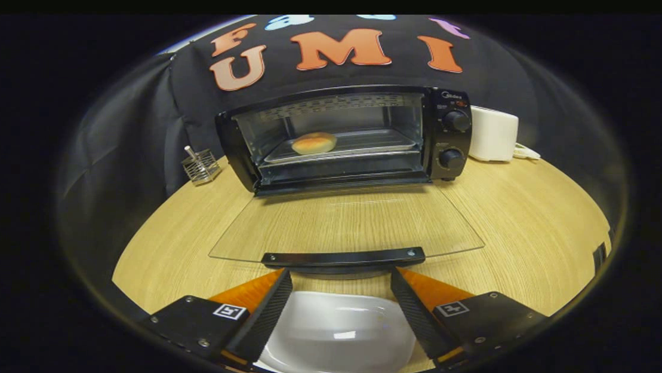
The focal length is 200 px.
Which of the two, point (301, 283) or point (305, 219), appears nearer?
point (301, 283)

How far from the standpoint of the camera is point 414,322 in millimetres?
77

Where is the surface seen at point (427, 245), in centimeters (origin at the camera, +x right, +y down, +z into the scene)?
(10.3, 7.1, 18.2)

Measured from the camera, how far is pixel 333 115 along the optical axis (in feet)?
1.368

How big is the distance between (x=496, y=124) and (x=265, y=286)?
50.8 centimetres

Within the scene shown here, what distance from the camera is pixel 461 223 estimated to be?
0.648 feet

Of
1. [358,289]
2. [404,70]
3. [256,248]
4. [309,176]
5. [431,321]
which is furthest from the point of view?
[404,70]

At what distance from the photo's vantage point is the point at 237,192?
15.24 inches

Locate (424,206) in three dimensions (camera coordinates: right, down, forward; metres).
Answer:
(0.124, 0.028, 0.239)

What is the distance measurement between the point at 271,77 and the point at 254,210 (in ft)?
2.050

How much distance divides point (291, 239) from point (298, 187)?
100 millimetres

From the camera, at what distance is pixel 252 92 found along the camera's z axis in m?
0.666

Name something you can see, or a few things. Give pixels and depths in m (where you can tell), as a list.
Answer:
- bun (314, 143): 0.294 m
- door handle (342, 258): 0.148 m
- light wood table (526, 222)
- toaster oven (344, 138): 0.372 m

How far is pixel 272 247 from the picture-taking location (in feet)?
0.734

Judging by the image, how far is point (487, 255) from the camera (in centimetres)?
14.6

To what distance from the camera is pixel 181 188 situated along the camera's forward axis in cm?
52.4

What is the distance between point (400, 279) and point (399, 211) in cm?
13.4

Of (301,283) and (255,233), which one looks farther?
(255,233)
